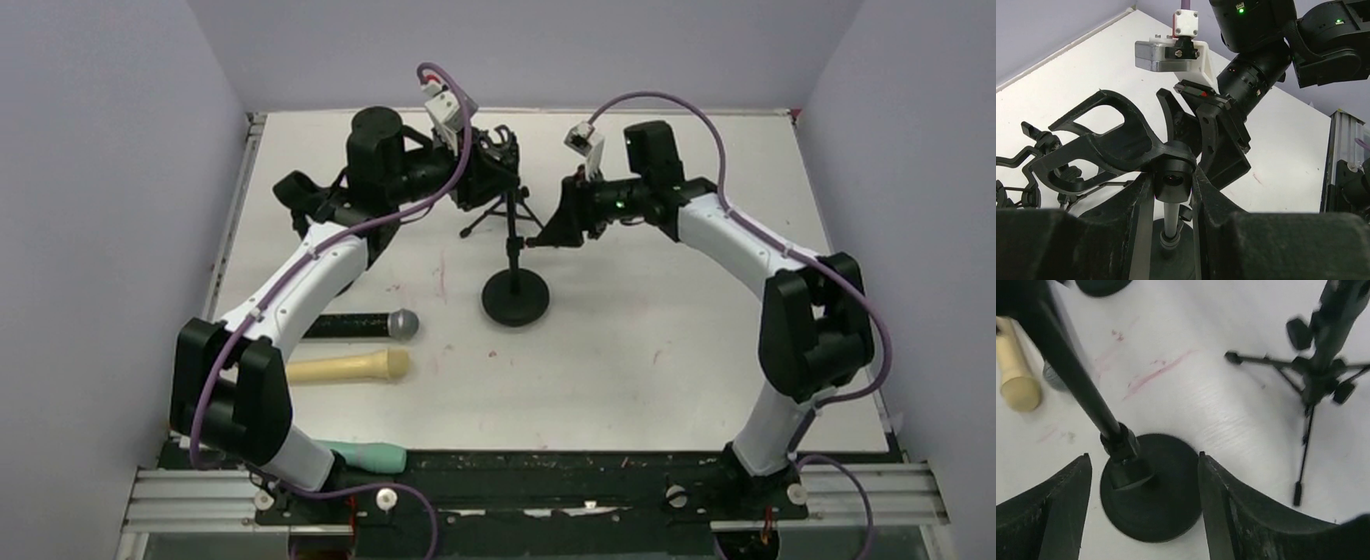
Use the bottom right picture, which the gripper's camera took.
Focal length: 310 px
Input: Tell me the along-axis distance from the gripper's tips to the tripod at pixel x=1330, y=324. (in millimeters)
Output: 76 millimetres.
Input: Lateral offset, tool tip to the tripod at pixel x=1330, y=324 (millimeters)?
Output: Right: 107 millimetres.
